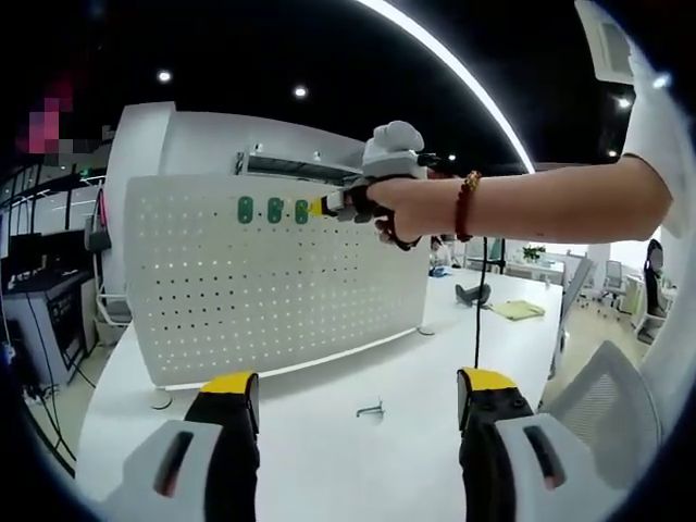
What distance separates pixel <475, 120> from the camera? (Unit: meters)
2.787 meters.
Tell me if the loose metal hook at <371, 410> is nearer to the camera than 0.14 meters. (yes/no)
No.
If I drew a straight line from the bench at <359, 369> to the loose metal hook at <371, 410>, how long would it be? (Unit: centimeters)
13.3 centimeters.
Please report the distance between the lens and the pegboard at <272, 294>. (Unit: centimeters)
39.0 centimeters.
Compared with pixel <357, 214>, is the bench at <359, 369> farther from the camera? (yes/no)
Yes.
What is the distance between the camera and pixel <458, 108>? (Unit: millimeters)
2563 millimeters.
